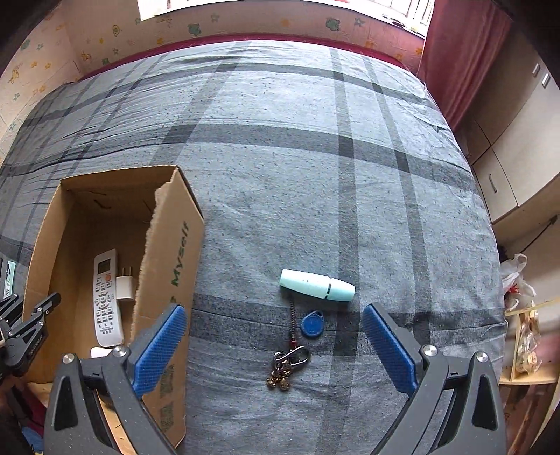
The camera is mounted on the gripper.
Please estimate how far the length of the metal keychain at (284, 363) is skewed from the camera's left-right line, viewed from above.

75 deg

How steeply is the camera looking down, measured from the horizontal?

65 deg

